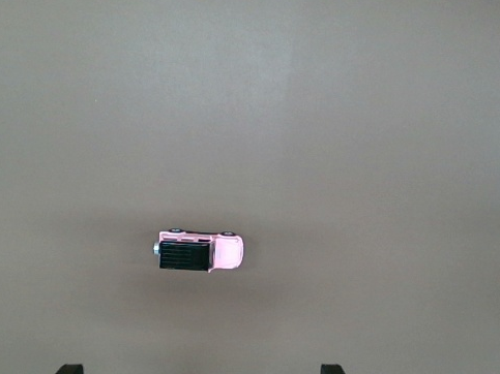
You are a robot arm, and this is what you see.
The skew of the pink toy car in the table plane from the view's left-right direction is 6 degrees.
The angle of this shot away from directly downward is 9 degrees.
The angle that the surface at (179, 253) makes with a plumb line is 90 degrees.
